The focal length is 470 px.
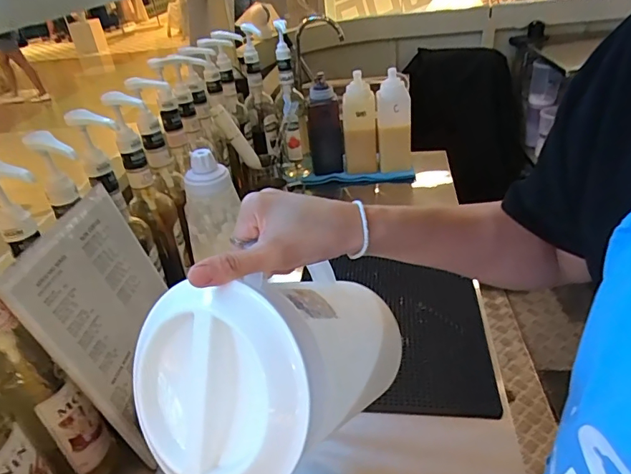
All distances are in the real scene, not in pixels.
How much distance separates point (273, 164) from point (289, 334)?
792 millimetres

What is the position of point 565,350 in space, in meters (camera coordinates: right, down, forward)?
(0.870, 0.394, 1.644)

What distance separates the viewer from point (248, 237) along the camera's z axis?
358 millimetres

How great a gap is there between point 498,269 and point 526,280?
3.8 centimetres

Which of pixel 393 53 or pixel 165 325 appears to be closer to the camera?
pixel 165 325

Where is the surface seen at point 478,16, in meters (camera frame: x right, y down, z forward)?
(0.721, -0.975, 2.096)

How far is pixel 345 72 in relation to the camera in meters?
2.120

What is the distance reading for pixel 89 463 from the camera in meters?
0.533

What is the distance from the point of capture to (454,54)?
82.34 inches

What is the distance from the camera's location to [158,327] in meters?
0.347

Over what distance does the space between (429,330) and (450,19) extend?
187.2 cm

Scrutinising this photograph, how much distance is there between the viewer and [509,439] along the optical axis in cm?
69.8

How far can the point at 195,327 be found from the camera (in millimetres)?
333

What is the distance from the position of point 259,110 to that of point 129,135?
0.578 metres

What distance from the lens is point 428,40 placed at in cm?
211.8

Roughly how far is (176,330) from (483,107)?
2062 mm

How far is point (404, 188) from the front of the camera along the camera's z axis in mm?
1151

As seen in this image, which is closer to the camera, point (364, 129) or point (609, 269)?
point (609, 269)

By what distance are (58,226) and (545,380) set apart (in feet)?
4.997

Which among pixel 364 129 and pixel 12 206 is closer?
pixel 12 206

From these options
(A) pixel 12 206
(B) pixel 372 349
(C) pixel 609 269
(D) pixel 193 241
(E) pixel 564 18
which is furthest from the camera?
(E) pixel 564 18

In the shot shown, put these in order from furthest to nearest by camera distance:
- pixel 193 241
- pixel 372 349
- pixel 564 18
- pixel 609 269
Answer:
pixel 564 18 → pixel 193 241 → pixel 372 349 → pixel 609 269

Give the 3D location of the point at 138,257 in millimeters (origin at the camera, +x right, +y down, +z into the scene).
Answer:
(-235, 27, 623)
